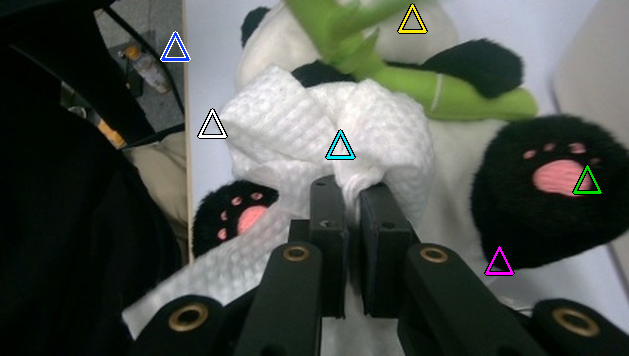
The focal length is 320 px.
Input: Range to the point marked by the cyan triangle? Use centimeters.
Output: about 10.5 cm
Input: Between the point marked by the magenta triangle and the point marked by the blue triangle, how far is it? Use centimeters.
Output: about 146.9 cm
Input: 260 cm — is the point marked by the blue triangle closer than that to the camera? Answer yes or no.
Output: yes
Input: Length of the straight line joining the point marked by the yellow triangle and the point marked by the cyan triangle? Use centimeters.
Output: about 9.9 cm
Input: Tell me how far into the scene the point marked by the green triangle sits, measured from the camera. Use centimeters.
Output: about 9.2 cm
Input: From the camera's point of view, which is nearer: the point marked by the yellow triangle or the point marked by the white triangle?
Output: the point marked by the yellow triangle
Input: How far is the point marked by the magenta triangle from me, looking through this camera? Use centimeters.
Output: about 10.6 cm
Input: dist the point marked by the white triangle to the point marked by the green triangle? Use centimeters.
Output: about 26.2 cm
